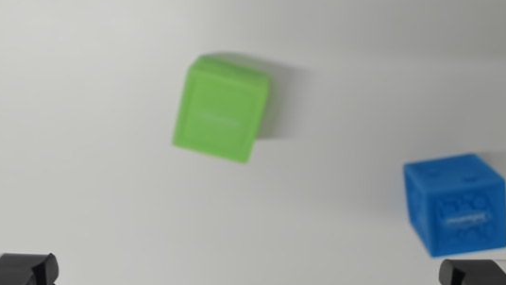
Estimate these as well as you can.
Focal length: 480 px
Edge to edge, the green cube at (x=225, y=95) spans 2.1 in.
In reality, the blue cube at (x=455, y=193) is 2.8 in wide.
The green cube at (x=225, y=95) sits 12.3 in from the camera.
